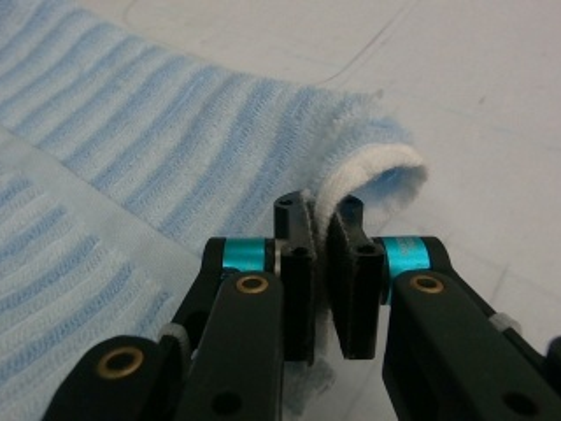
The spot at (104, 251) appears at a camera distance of 13.2 centimetres.
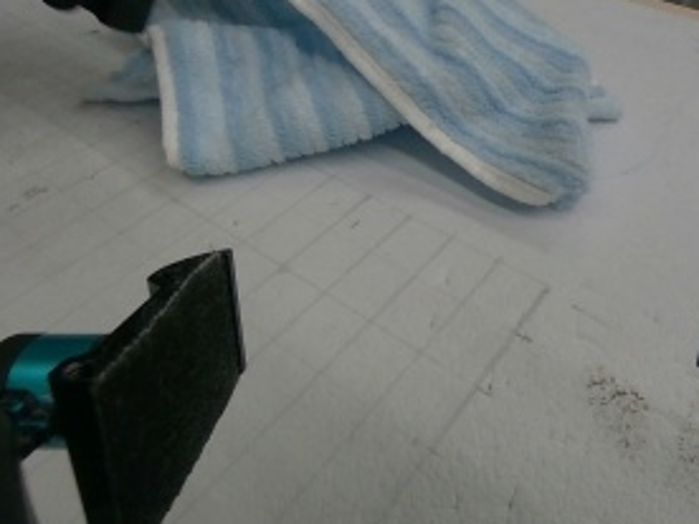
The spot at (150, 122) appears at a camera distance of 25.9 centimetres.
